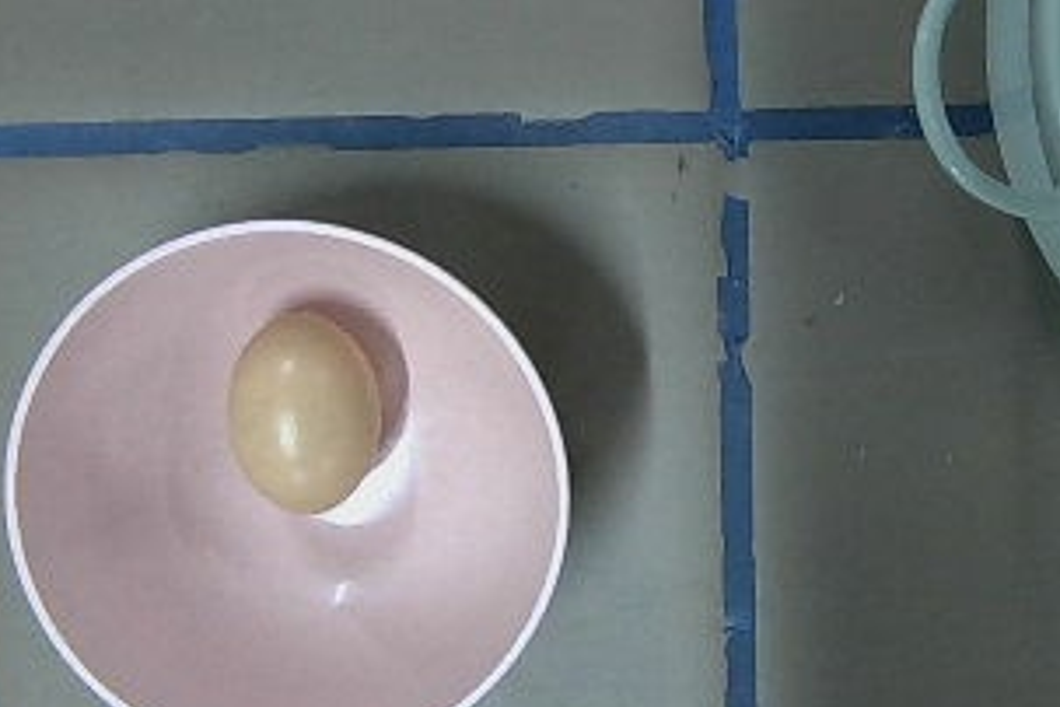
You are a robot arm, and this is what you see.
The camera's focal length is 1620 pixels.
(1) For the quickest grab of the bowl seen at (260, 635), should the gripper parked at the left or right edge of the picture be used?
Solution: left
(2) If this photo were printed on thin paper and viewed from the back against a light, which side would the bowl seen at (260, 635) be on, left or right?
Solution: right
